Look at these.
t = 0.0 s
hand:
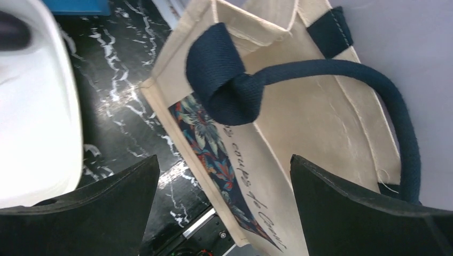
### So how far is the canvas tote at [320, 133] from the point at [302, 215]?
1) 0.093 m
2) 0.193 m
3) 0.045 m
2

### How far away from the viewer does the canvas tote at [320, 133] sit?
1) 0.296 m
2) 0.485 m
1

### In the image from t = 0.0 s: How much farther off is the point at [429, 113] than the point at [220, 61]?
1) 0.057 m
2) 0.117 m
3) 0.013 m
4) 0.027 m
1

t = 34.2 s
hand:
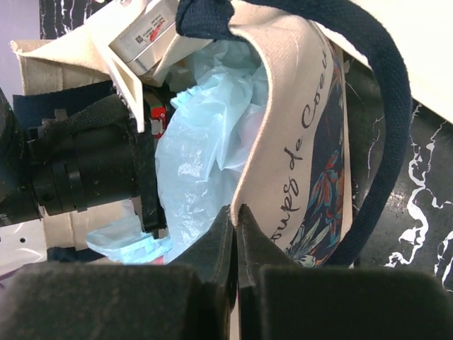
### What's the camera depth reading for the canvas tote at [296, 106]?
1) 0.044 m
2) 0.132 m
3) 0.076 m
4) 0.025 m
2

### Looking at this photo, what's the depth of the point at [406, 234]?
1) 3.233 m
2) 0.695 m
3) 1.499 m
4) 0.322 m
4

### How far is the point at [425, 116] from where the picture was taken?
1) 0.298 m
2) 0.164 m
1

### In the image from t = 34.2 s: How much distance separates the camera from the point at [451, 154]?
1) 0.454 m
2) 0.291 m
2

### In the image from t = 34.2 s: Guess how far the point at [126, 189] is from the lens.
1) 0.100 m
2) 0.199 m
2

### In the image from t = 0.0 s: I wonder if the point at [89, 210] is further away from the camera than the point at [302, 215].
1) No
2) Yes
1

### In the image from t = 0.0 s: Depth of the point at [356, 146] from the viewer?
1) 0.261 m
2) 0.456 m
1

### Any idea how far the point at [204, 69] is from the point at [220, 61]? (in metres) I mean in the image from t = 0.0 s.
0.011 m.

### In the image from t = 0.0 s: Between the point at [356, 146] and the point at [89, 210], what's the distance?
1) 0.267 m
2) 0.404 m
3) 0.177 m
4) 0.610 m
1

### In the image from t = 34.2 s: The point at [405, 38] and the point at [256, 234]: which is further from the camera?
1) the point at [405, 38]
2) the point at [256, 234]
1

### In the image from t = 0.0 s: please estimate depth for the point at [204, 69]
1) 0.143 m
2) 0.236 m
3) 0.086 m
1

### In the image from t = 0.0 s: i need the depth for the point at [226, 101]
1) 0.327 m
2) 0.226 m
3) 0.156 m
3

